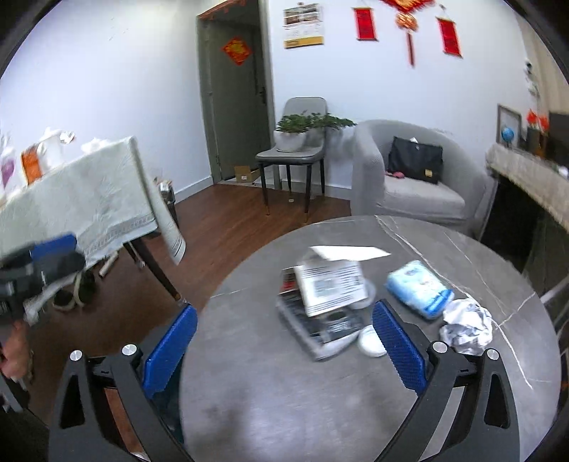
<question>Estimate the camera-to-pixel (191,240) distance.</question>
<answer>1.341 metres</answer>
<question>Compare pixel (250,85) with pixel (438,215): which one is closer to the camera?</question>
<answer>pixel (438,215)</answer>
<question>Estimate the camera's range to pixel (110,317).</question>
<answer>0.784 metres</answer>
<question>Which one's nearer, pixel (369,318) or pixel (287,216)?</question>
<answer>pixel (369,318)</answer>
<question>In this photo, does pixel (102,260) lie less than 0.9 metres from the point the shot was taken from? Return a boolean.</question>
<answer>false</answer>
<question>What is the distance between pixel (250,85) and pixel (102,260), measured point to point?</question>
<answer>2.417 metres</answer>
